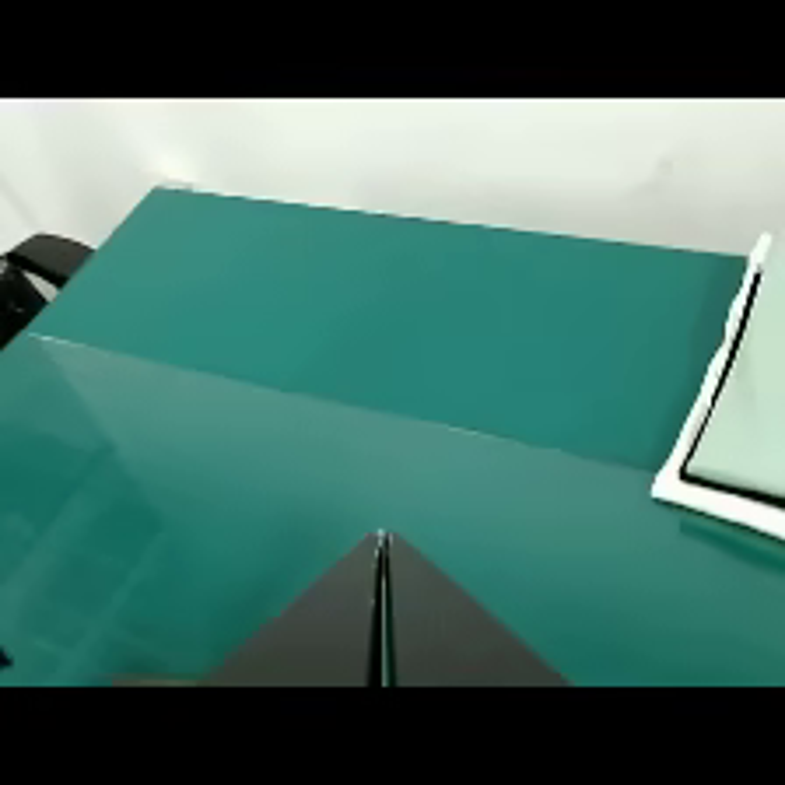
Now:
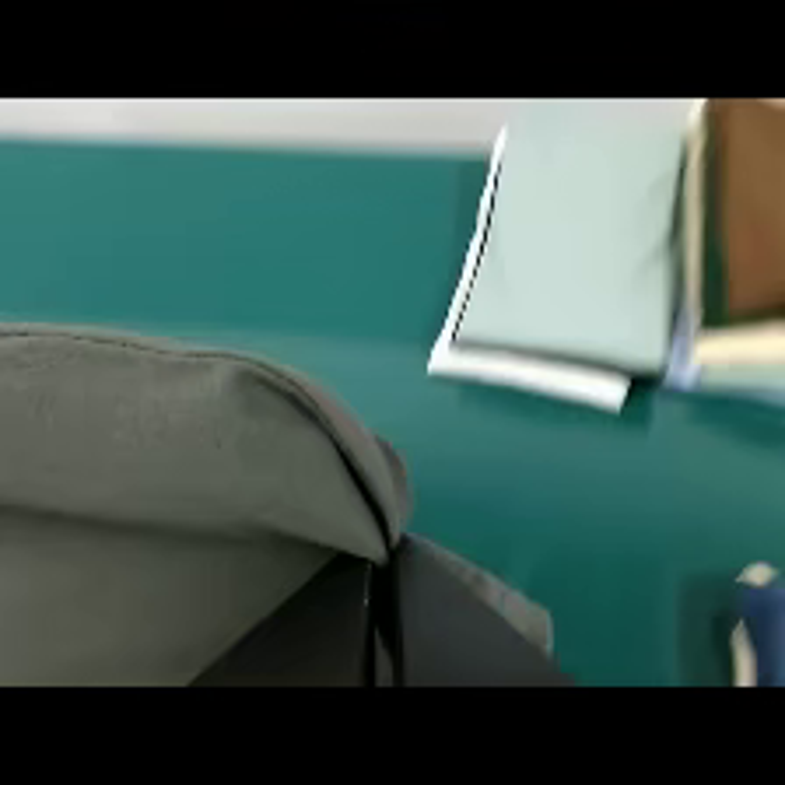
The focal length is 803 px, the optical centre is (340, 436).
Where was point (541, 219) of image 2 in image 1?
out of view
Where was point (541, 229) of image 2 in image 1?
out of view
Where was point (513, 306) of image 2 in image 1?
[761, 442]
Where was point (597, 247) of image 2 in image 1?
out of view
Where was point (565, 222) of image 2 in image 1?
out of view
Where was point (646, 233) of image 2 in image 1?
out of view
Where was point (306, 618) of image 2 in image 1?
on the gripper
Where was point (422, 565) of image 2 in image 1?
on the gripper
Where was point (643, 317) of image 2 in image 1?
out of view
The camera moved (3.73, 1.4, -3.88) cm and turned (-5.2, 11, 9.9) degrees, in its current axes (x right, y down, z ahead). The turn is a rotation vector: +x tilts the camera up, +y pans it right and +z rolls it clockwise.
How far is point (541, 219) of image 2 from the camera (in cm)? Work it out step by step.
In image 1: out of view, so can't triangulate
Estimated depth ≈ 70.5 cm
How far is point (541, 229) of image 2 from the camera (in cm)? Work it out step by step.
In image 1: out of view, so can't triangulate
Estimated depth ≈ 69.8 cm
